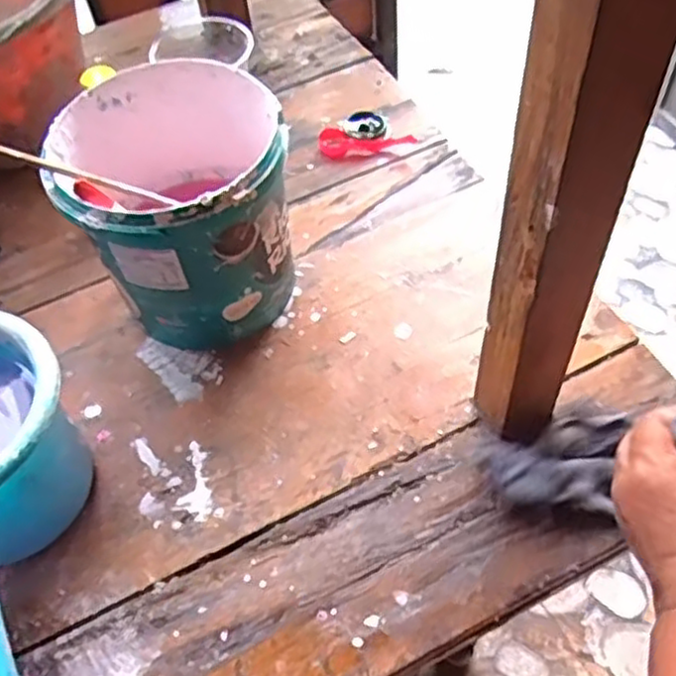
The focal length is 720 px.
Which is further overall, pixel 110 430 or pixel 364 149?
pixel 364 149

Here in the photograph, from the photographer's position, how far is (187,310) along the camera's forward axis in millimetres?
529

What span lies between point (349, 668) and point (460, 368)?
0.225 m

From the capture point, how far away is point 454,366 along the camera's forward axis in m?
0.548

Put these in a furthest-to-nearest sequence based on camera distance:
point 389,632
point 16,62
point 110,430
point 16,62
point 110,430
point 389,632

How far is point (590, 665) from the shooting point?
41.03 inches

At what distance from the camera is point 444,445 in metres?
0.509

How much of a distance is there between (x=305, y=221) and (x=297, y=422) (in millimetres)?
200

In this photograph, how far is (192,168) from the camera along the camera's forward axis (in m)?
0.601

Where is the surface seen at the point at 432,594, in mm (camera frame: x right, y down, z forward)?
(60, 161, 456)

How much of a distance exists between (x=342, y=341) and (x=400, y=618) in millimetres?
212

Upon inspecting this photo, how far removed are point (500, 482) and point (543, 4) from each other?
0.295 m

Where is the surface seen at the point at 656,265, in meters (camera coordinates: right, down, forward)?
(0.639, -0.146, 1.451)

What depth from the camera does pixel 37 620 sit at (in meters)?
0.462

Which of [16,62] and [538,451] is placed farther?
[16,62]

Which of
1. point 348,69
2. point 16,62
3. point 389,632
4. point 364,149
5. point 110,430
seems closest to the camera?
point 389,632

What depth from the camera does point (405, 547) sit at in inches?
18.63

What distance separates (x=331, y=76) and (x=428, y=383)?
38.9 centimetres

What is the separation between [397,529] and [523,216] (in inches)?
9.08

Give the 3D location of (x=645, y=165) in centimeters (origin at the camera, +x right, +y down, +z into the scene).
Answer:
(67.7, -38.1, 159.3)

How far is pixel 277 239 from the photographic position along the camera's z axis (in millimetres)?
527

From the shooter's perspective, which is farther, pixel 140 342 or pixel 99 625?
pixel 140 342

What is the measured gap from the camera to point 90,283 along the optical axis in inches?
24.43
